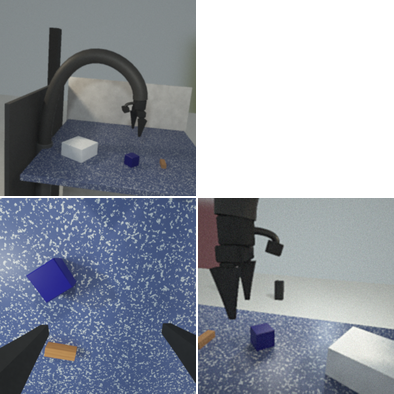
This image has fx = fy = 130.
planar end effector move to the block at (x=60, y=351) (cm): left: 8 and down: 12
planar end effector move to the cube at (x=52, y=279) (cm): left: 7 and up: 3
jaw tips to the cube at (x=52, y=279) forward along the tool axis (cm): 9
